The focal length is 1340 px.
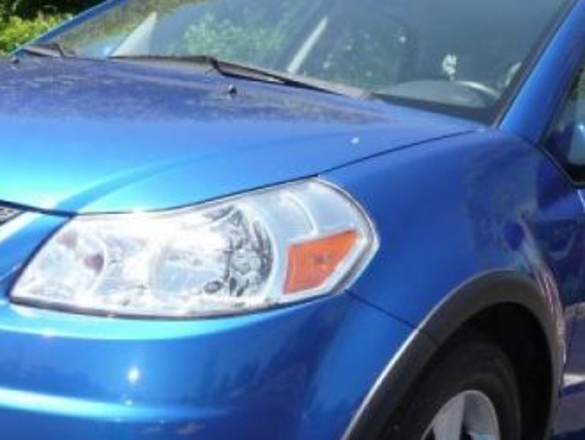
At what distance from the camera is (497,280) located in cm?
271

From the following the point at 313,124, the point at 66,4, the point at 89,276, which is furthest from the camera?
the point at 66,4

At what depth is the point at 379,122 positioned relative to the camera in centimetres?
286

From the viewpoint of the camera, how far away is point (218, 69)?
3.35 meters

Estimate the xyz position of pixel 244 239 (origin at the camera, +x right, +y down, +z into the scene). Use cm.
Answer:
(-8, 3, 231)

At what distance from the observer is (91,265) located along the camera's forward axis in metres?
2.25

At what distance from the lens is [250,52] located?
3547 mm

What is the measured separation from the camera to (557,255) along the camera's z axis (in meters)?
3.03

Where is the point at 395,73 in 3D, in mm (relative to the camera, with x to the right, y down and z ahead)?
(252, -363, 3360)

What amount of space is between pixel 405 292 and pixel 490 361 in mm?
401

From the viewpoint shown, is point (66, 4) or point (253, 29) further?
point (66, 4)

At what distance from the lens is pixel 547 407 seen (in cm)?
306

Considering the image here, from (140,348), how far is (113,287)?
0.13 meters

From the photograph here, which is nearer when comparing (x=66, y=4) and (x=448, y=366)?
(x=448, y=366)

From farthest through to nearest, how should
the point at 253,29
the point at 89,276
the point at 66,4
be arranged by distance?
the point at 66,4, the point at 253,29, the point at 89,276

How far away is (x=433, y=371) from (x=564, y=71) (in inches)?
40.3

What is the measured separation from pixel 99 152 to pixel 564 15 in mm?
1500

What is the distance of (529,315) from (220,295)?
0.91 meters

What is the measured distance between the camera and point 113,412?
2.14 metres

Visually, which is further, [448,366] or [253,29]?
[253,29]

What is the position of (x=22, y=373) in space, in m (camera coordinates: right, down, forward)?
(-0.44, 0.25, 2.17)

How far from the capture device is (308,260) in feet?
7.70

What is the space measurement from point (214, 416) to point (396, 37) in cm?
158
